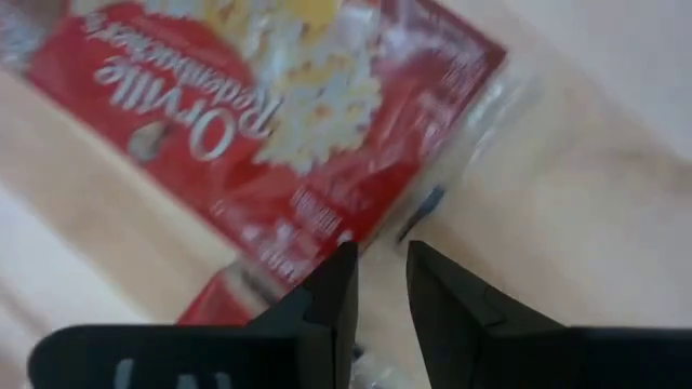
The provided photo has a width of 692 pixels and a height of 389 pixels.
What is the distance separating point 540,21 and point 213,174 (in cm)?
11.9

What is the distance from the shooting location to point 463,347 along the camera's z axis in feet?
0.214

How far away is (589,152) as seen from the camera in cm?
12.2

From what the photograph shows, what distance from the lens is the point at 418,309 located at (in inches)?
3.61

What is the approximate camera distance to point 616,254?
0.411 feet

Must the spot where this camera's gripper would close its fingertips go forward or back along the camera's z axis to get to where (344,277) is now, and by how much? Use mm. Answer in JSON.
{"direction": "back", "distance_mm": 29}

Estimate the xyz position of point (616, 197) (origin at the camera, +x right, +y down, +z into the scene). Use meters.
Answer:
(0.094, 0.000, 0.123)

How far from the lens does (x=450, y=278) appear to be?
0.078m

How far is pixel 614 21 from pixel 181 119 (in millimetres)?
142

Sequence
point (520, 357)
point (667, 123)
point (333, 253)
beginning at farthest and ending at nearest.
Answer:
point (667, 123) → point (333, 253) → point (520, 357)

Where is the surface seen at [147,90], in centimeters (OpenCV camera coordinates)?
(-6.3, -3.3, 10.8)

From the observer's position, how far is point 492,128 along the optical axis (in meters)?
0.126

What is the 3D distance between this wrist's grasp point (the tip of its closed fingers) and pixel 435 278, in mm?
31

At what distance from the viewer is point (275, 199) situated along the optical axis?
105 millimetres

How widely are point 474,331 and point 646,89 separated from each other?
112mm

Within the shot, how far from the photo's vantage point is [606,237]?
0.125m

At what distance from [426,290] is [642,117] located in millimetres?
100

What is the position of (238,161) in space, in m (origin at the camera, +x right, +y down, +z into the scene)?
(-0.034, -0.011, 0.105)

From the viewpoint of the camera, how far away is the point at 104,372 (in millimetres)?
35

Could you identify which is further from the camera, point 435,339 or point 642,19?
point 642,19

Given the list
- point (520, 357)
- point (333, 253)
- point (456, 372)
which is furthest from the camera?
point (333, 253)

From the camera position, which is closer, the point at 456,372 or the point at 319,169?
the point at 456,372

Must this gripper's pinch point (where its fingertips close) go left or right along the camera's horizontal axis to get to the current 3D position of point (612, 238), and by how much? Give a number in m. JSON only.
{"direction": "right", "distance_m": 0.083}

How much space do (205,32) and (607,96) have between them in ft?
0.431

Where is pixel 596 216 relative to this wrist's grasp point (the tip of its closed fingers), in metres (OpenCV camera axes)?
(0.077, -0.012, 0.016)

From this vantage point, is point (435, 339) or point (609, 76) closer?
point (435, 339)
